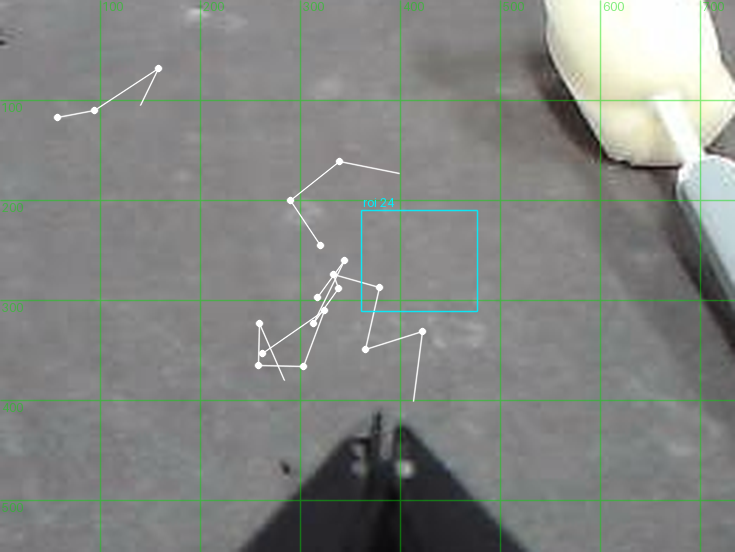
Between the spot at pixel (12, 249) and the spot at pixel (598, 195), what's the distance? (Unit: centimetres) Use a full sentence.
Between the spot at pixel (12, 249) and the spot at pixel (598, 195), the distance is 18 centimetres.

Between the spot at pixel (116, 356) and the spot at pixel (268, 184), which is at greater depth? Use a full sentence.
Checking the spot at pixel (116, 356) against the spot at pixel (268, 184), the farther from the camera turns out to be the spot at pixel (268, 184).

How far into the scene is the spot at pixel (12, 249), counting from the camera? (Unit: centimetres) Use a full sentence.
From the lens, the spot at pixel (12, 249) is about 37 centimetres away.

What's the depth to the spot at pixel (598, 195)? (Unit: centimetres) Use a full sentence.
The camera depth at the spot at pixel (598, 195) is 40 centimetres.

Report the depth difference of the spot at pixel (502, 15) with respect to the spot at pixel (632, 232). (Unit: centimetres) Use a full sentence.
Compared with the spot at pixel (632, 232), the spot at pixel (502, 15) is farther from the lens by 13 centimetres.

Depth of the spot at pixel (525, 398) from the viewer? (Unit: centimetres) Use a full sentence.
The distance between the lens and the spot at pixel (525, 398) is 32 centimetres.

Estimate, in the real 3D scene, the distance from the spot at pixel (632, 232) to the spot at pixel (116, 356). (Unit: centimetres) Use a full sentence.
As the crow flies, the spot at pixel (632, 232) to the spot at pixel (116, 356) is 16 centimetres.

